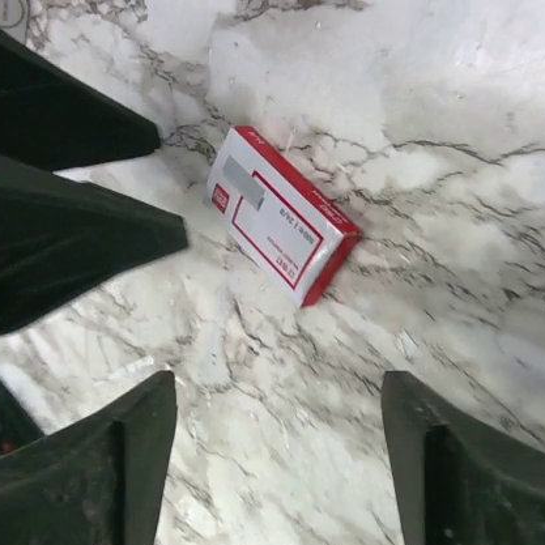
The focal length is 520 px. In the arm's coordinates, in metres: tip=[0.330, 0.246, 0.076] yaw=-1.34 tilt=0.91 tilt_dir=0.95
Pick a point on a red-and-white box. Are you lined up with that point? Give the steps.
Red-and-white box: at (284, 222)
Going straight down, the gripper lands at: (385, 335)
Offset right in the image ≈ -0.039 m
Offset up in the image ≈ 0.041 m
Image right, in the arm's axes = (cos(yaw), sin(yaw)) = (cos(-1.34), sin(-1.34)) = (0.229, -0.973)
Image up, in the arm's axes = (-sin(yaw), cos(yaw)) = (0.973, 0.229)
Move = offset right * image right + offset up * image up = -0.039 * (0.229, -0.973) + 0.041 * (0.973, 0.229) = (0.031, 0.047) m
Goal = tip + move = (0.330, 0.246) + (0.031, 0.047) = (0.361, 0.293) m
Length of the move = sqrt(0.031^2 + 0.047^2) = 0.056 m
Lined up (within 0.02 m)? 0.056 >= 0.02, so no
